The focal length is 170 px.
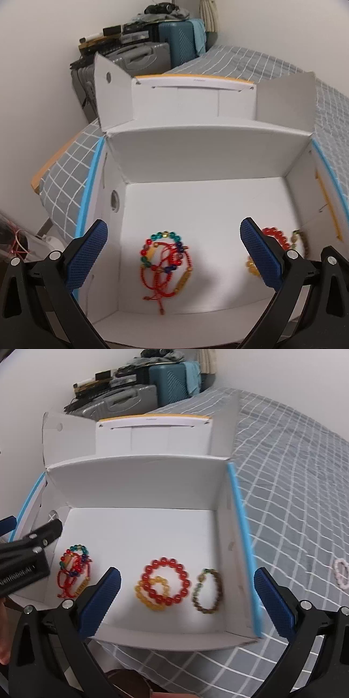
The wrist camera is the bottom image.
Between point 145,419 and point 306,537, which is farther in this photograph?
point 145,419

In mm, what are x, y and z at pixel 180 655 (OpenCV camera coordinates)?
(4, 188, 180)

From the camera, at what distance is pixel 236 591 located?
0.563 ft

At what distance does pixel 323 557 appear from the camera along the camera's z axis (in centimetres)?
24.0

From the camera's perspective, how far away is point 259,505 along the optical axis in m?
0.319

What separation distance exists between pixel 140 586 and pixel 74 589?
0.126 m

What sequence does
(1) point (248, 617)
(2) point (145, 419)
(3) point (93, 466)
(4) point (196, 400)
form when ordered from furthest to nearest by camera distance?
(4) point (196, 400), (2) point (145, 419), (3) point (93, 466), (1) point (248, 617)

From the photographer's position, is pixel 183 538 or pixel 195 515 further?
pixel 195 515

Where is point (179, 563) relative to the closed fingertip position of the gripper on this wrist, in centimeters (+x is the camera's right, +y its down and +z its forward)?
(-0.5, 2.7, 13.3)

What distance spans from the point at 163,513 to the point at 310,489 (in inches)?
17.30

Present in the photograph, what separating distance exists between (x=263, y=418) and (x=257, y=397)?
30.3 centimetres

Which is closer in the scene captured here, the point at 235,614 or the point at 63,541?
the point at 235,614

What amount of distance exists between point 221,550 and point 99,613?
21.4 cm

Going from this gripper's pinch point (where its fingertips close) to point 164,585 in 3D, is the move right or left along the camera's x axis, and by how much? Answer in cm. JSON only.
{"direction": "left", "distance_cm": 2.9}

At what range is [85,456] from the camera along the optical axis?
0.379 m

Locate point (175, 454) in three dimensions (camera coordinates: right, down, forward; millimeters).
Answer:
(0, -99, 225)

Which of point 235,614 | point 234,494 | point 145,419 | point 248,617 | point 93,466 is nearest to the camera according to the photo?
point 248,617

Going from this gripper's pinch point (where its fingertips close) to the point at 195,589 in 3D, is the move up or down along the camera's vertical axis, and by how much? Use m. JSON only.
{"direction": "down", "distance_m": 0.063}

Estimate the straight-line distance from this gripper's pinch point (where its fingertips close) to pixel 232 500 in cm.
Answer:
11.3

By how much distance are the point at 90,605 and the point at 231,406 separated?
315 millimetres

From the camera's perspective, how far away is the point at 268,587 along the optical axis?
8.0 centimetres

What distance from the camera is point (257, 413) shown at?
2.094 feet

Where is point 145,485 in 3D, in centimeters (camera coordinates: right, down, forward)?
(-5.0, -6.4, 27.5)

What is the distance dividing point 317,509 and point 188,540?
36.3 centimetres

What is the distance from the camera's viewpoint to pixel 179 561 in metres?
0.263

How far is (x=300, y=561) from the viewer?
0.243 meters

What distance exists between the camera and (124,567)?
25.9 cm
